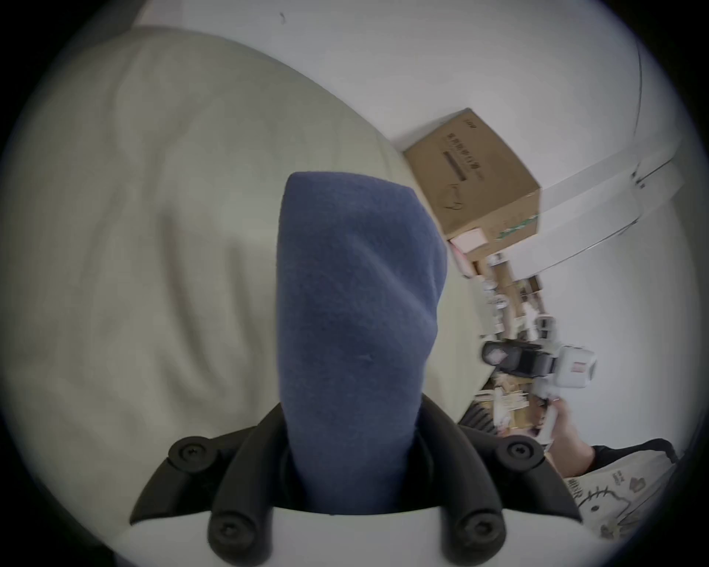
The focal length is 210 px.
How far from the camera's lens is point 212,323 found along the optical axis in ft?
0.47

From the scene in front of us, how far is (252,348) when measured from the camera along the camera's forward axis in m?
0.16

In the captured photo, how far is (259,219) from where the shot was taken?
0.686 ft

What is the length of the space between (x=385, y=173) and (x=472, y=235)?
1.755 ft

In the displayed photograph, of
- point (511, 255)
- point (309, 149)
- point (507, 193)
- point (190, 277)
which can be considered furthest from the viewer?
point (511, 255)

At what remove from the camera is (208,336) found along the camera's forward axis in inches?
5.33

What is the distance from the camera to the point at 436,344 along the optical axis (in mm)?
403

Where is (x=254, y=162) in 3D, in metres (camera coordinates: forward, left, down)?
(0.229, 0.134, -0.162)

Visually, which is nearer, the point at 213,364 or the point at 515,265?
the point at 213,364

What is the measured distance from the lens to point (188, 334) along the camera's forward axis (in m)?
0.12

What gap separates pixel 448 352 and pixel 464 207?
26.08 inches

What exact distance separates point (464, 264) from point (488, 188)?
1.226 feet

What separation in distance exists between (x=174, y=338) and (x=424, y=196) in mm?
1040

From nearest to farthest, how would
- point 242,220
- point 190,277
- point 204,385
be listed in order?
point 204,385 → point 190,277 → point 242,220

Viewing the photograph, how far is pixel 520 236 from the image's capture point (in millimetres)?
930

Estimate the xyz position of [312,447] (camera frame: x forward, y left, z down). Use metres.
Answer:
(0.056, 0.014, 0.055)

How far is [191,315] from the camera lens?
0.13 meters

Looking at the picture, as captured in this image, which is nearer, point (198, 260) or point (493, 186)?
point (198, 260)

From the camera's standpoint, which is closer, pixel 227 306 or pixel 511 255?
pixel 227 306

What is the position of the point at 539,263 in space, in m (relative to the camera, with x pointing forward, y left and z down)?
(2.050, -2.412, -0.276)

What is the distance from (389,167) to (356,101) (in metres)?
0.43

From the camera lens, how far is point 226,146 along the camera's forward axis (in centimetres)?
20.1

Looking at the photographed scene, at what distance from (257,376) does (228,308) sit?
6.2 centimetres
